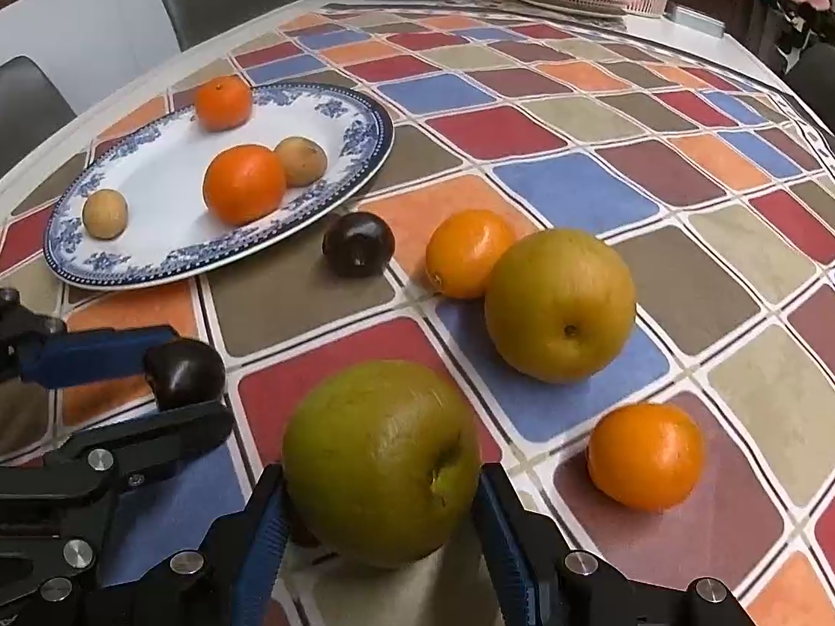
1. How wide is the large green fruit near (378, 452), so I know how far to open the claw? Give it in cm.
Measured across, the large green fruit near (378, 452) comes to 4.4cm.
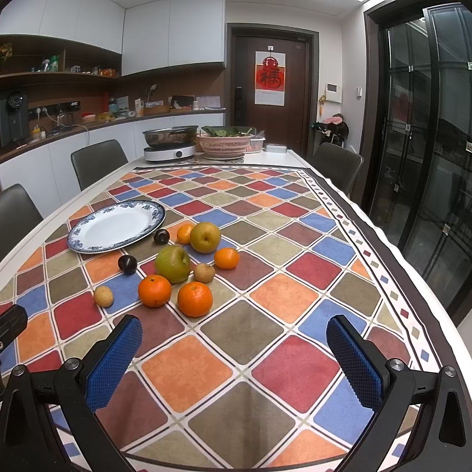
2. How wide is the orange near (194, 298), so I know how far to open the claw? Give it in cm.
Measured across, the orange near (194, 298) comes to 4.0cm.
